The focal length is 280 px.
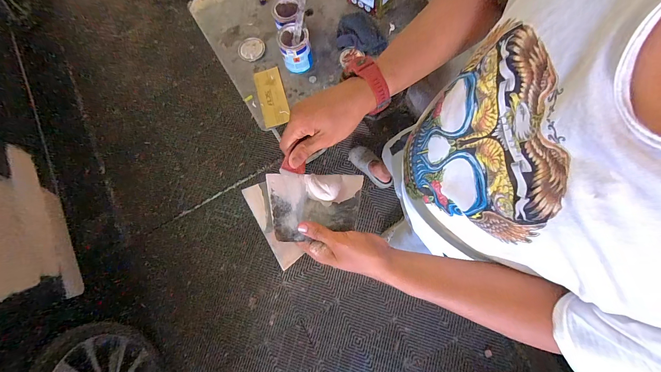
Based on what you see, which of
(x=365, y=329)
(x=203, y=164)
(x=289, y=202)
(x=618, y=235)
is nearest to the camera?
(x=618, y=235)

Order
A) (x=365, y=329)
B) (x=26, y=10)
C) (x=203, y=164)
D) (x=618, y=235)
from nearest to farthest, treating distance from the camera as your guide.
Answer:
1. (x=618, y=235)
2. (x=365, y=329)
3. (x=203, y=164)
4. (x=26, y=10)

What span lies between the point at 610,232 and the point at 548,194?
44mm

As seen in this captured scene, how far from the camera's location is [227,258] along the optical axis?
1520 millimetres

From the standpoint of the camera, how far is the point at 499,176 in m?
0.272

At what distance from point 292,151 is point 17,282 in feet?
4.453

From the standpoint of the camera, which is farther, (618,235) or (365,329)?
(365,329)

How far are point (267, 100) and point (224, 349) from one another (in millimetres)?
1241

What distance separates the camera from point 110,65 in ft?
5.425

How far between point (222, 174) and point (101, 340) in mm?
916

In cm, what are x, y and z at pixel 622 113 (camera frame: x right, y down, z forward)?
(17.2, -4.3, 16.4)

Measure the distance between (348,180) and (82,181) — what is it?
5.708 ft

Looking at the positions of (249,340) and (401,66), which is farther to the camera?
(249,340)

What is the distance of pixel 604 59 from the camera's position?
0.573ft

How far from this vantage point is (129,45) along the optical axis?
1.659 meters

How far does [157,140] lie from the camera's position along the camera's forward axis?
1.782 meters

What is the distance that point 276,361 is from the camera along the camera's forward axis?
4.490 ft

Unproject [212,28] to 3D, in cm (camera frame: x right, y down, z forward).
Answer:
(-45.9, -61.4, 108.4)

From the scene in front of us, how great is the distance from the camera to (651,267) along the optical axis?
0.176 m

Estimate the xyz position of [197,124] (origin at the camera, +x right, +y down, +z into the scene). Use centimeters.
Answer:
(-83.0, -38.6, 174.1)

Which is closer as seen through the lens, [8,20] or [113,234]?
[113,234]

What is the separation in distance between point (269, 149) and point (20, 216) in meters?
1.139

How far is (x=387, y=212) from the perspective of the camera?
145.2cm
